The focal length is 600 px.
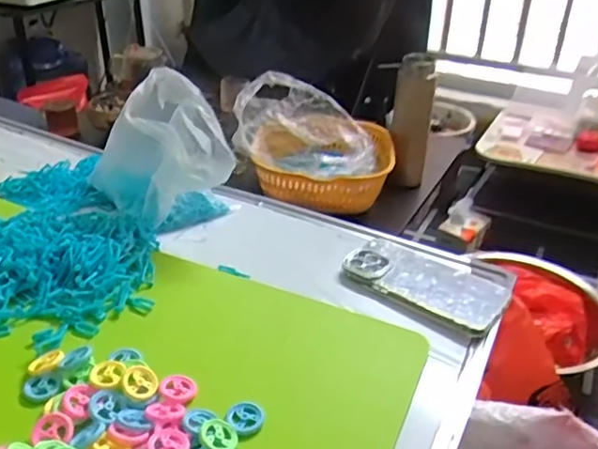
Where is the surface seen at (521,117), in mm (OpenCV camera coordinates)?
(604, -289, 1630)

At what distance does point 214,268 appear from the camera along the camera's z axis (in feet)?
2.05

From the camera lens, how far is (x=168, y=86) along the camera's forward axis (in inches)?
26.07

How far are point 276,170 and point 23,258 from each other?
1.254ft

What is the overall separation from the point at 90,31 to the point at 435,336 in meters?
1.57

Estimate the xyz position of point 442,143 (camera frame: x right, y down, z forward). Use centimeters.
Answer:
(38.3, -21.7, 160.0)

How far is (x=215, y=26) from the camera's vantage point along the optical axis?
5.892ft

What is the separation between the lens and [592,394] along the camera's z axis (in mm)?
1138

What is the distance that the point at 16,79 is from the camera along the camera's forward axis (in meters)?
1.59

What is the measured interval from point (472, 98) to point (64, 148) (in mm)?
1241

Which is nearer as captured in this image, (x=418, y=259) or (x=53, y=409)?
(x=53, y=409)

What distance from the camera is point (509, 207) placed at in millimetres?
1685

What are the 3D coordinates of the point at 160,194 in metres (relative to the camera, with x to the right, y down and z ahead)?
(-0.156, -0.033, 0.664)

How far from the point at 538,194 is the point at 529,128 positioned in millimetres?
198

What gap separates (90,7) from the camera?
1.70 metres

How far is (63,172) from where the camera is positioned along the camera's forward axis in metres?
0.76

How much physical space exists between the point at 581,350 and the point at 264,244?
0.80 m

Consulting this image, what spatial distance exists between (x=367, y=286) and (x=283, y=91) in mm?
488

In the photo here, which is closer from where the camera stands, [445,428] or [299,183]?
[445,428]

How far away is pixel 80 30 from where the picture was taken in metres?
1.72

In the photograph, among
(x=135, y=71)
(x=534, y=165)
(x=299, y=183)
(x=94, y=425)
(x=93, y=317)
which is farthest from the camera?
(x=534, y=165)

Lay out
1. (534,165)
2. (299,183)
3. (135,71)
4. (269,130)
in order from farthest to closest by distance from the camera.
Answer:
(534,165)
(135,71)
(269,130)
(299,183)

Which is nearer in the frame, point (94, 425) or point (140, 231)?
point (94, 425)
